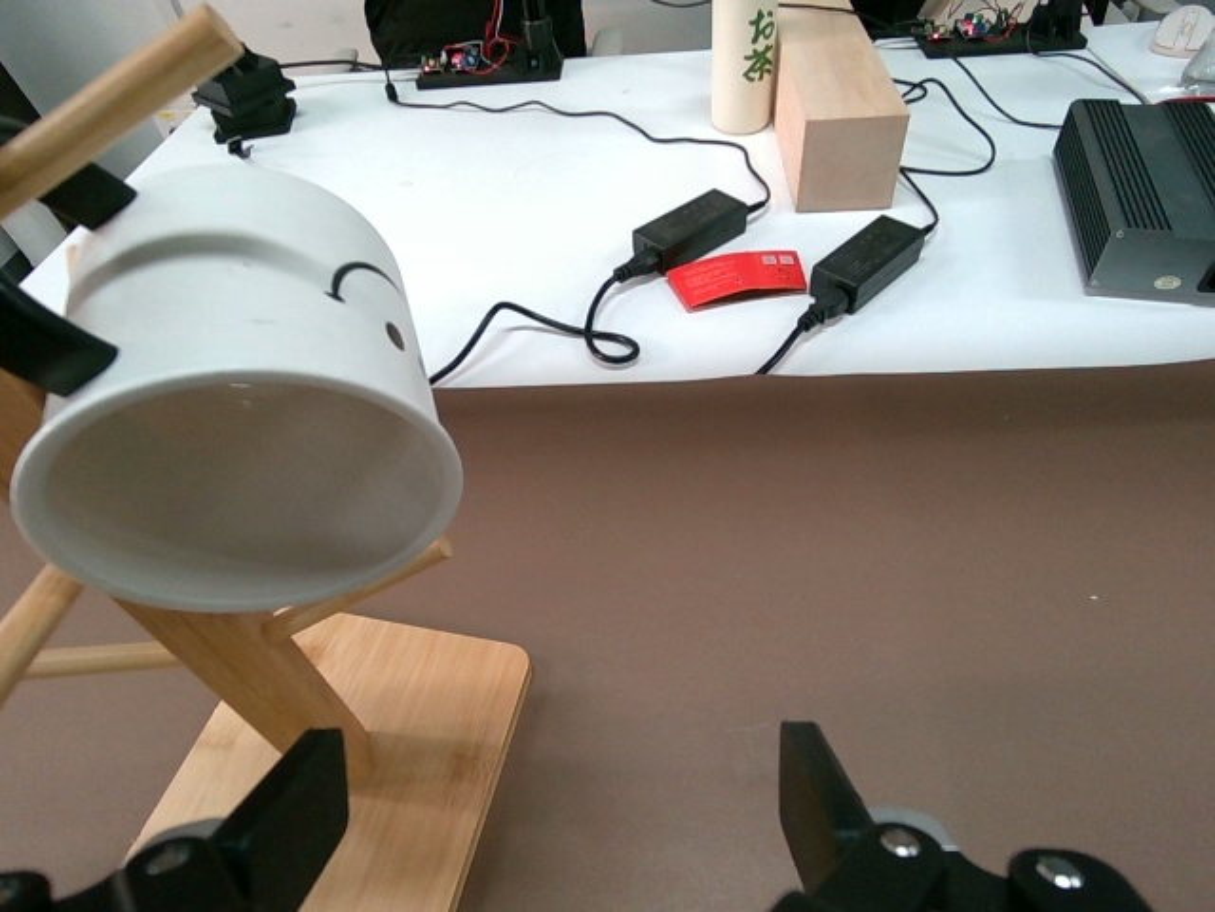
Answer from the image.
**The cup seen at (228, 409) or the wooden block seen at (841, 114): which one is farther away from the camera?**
the wooden block

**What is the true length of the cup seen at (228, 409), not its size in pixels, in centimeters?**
approx. 11.9 cm

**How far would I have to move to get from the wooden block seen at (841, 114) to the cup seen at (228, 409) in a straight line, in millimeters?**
approx. 633 mm

